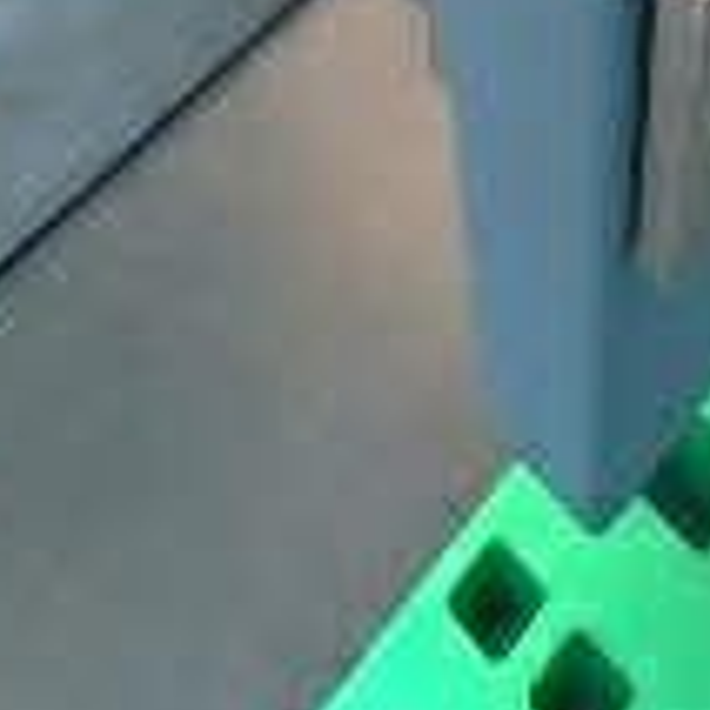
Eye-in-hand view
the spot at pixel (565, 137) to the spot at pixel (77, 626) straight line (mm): 355
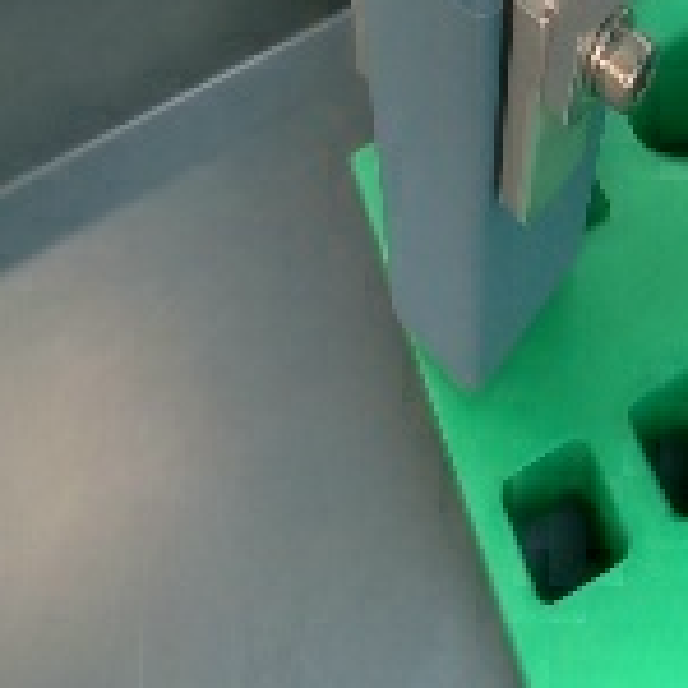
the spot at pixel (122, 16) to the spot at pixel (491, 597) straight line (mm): 223
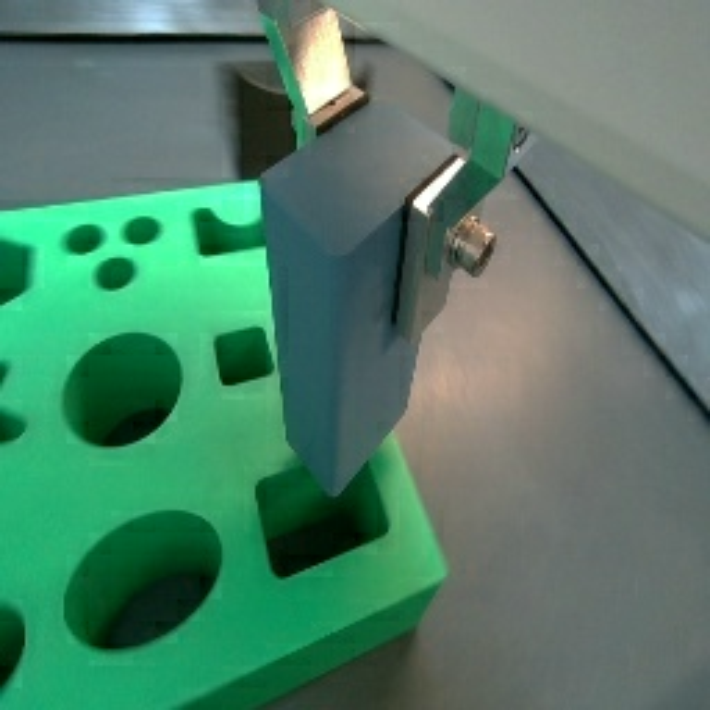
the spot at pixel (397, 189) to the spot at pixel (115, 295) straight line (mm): 181
